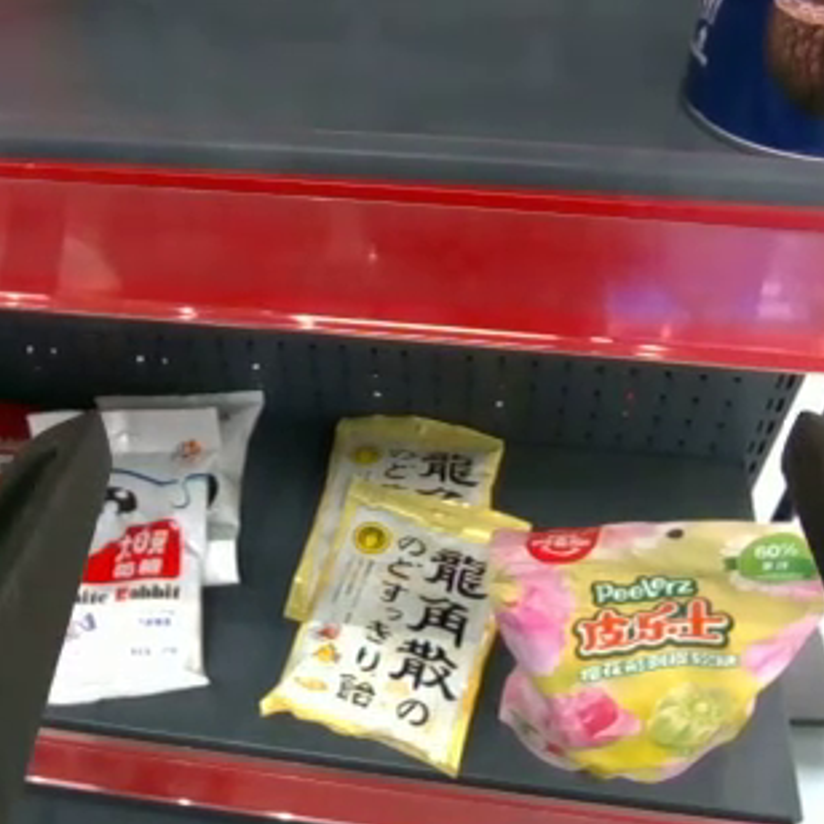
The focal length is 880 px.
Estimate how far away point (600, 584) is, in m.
0.444
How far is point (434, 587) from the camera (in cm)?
61.0
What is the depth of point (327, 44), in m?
0.266
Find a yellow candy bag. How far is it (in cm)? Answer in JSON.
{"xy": [659, 616], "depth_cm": 45.5}
